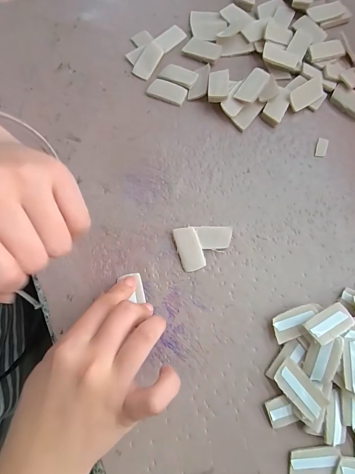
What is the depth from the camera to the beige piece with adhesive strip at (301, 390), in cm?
22.1
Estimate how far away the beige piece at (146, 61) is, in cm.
31.1
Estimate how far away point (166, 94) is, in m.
0.302
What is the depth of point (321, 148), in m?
0.288
